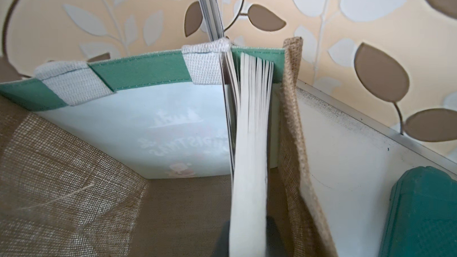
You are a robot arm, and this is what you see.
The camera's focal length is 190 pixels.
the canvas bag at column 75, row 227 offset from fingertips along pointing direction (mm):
85
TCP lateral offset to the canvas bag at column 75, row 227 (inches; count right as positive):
-7.8
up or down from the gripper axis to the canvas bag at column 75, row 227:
down
